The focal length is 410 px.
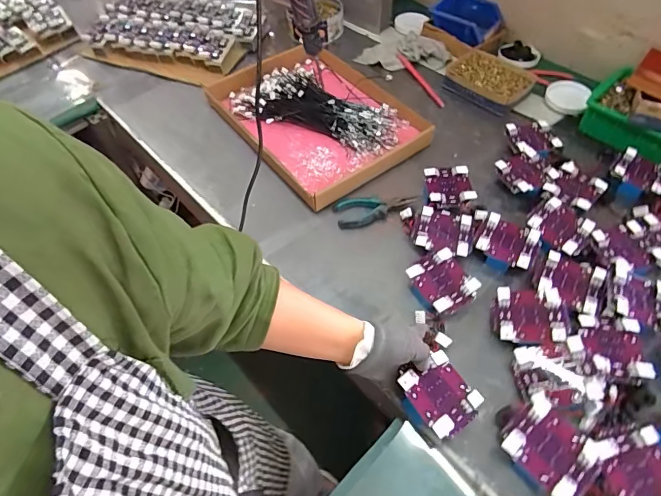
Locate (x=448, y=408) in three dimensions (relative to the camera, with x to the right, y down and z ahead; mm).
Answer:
(150, 202, 511)

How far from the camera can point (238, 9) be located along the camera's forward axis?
111.8cm

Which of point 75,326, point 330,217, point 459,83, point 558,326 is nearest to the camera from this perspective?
point 75,326

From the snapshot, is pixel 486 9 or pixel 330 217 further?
pixel 486 9

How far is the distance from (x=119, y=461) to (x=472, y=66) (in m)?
1.037

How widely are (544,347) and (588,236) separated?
0.232 m

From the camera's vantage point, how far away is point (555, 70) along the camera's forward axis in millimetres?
970

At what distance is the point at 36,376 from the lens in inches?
6.87

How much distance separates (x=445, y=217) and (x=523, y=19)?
0.741m

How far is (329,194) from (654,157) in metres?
0.620

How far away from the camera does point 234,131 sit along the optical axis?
0.911 metres

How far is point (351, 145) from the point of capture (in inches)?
32.97

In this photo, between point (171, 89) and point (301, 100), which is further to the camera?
point (171, 89)

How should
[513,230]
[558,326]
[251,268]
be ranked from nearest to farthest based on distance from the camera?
[251,268], [558,326], [513,230]

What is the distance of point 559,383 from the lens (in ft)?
1.721

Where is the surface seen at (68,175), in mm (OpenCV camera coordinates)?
(-117, -33, 188)

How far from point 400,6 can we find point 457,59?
353mm

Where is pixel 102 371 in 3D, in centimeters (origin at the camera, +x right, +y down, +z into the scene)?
(-10.8, 5.9, 20.0)

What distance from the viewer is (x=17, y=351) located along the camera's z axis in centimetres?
16.7

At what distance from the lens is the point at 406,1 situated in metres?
1.223

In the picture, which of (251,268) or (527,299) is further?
(527,299)

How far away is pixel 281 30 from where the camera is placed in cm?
122.1

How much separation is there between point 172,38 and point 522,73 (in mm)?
861
